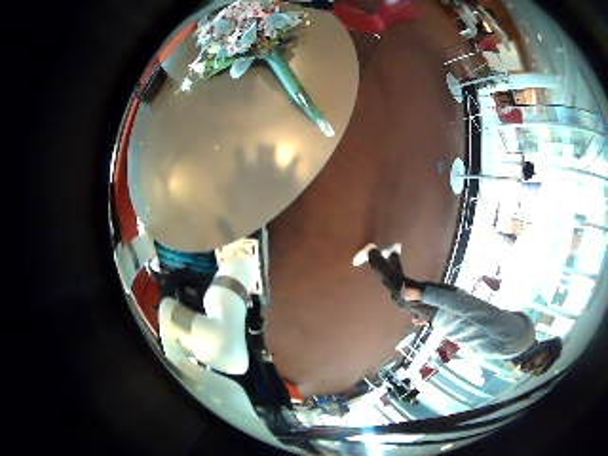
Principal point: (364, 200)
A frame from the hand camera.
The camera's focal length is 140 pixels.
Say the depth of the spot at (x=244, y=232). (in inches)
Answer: 9.9 in
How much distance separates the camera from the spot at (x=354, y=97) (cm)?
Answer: 33.5 cm
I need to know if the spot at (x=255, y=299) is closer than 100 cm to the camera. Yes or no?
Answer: yes
